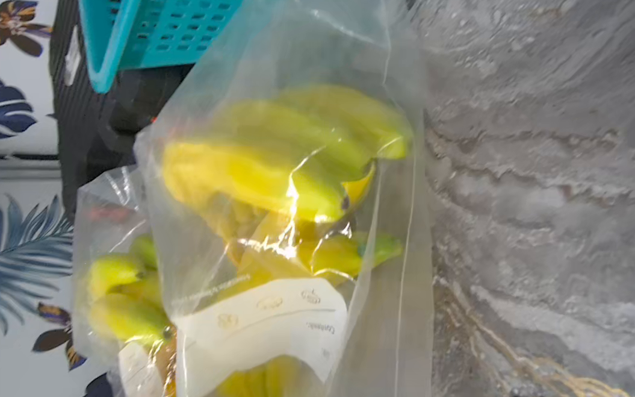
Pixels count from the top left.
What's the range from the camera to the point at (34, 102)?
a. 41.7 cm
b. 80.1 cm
b
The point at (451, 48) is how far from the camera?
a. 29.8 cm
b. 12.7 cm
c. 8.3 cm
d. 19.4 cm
d
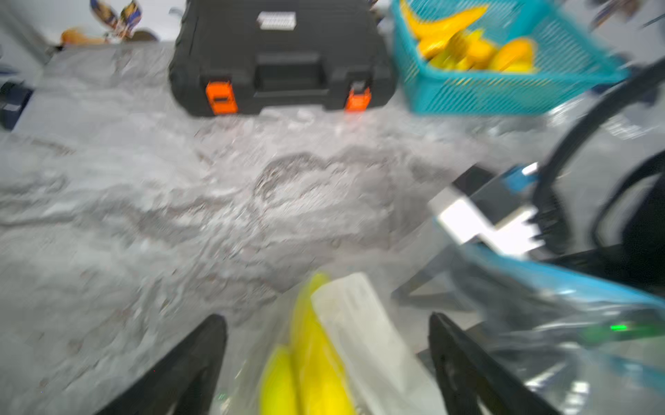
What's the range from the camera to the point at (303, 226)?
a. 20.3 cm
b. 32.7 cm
b
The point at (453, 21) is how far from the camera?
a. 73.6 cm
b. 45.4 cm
b
